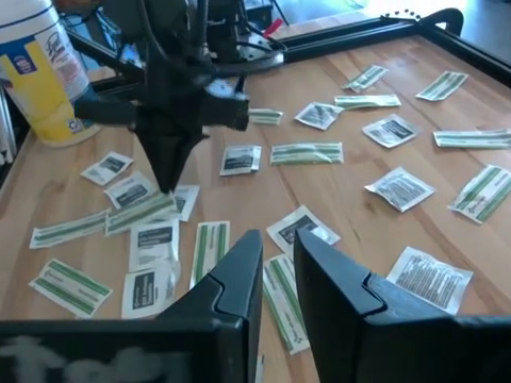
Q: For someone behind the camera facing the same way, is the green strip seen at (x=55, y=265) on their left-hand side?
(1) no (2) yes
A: 2
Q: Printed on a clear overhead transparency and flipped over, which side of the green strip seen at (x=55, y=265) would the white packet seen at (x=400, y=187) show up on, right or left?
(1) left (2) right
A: 1
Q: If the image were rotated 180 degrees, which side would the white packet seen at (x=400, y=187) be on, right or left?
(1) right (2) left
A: 2
